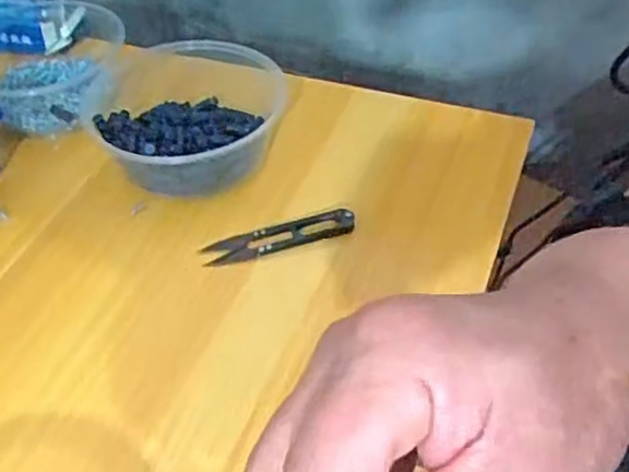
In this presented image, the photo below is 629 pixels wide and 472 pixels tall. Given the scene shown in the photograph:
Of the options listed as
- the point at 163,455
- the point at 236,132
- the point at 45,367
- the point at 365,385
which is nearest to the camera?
the point at 365,385

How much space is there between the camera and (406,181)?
61.0 cm

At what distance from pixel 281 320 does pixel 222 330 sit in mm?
36

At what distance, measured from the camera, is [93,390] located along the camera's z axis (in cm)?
39.5

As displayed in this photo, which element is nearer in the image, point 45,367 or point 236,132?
point 45,367

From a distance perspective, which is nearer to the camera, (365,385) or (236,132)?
(365,385)

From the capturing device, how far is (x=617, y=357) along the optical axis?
0.203 metres

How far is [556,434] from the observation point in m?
0.187

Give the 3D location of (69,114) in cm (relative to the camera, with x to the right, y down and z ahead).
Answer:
(-18.3, -9.1, 53.4)

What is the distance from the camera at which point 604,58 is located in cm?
94.9

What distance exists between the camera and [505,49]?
944 mm

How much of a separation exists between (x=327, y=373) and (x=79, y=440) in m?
0.228

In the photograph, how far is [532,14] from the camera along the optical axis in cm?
88.4

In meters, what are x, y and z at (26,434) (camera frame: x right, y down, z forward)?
(-0.153, 0.106, 0.378)

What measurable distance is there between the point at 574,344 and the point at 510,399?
0.080ft

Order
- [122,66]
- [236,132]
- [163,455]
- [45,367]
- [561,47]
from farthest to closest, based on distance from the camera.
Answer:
[561,47] > [122,66] > [236,132] > [45,367] > [163,455]

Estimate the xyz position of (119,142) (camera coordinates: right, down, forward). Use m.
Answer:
(-0.128, -0.061, 0.471)

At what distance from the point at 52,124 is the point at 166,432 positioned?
0.886 feet

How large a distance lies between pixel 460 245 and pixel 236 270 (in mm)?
255

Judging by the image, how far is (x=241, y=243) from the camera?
1.538ft

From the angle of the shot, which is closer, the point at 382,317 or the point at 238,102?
the point at 382,317

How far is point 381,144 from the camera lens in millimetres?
592

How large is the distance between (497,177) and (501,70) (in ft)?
1.385
